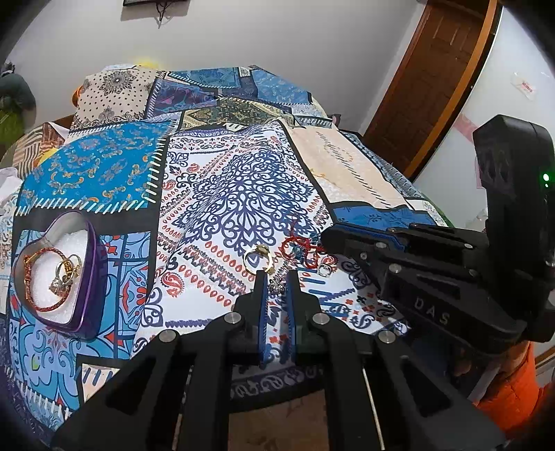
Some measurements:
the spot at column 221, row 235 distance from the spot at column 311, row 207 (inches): 3.3
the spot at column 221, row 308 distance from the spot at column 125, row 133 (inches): 13.2
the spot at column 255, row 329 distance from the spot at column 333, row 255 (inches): 3.8
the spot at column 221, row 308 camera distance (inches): 4.4
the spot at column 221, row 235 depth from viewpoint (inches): 5.6
